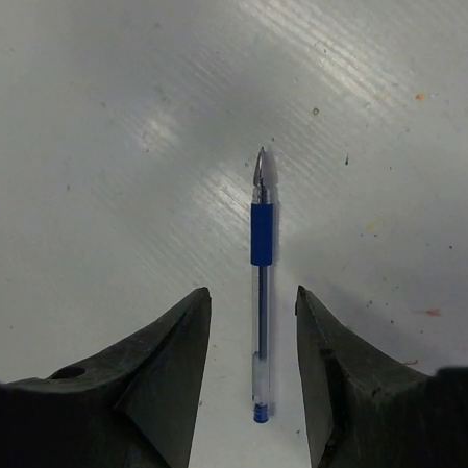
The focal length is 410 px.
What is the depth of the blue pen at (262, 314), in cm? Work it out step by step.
Real size ≈ 13.9 cm
Edges: (262, 148), (262, 422)
Size in the image = 422 - 148 = 274 px
Depth = focal length * real size / size in the image = 410 * 13.9 / 274 = 20.8 cm
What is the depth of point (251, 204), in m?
0.193
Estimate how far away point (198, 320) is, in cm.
12.2
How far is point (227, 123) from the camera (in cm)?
19.5
